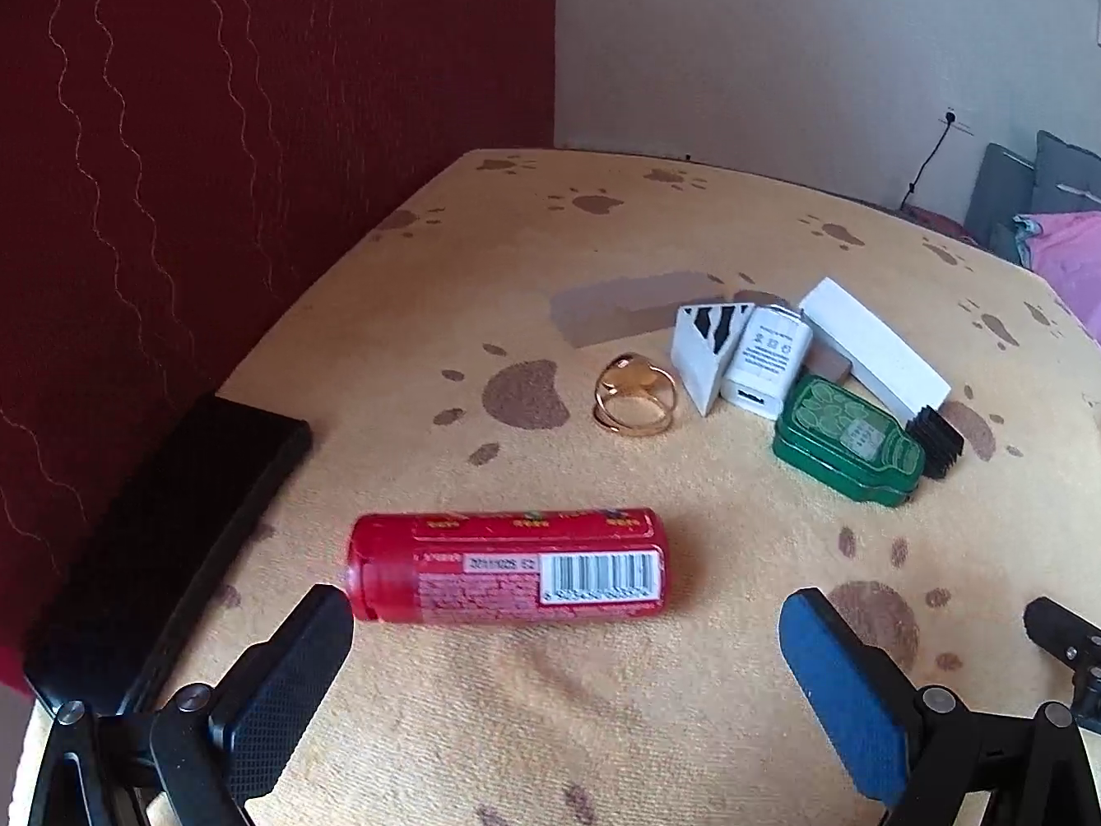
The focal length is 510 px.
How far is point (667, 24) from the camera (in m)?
1.115
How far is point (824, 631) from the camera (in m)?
0.085
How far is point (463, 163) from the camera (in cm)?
45.1
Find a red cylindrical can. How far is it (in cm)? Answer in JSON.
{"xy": [532, 564], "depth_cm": 13.0}
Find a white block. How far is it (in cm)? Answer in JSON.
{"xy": [707, 334], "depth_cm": 20.1}
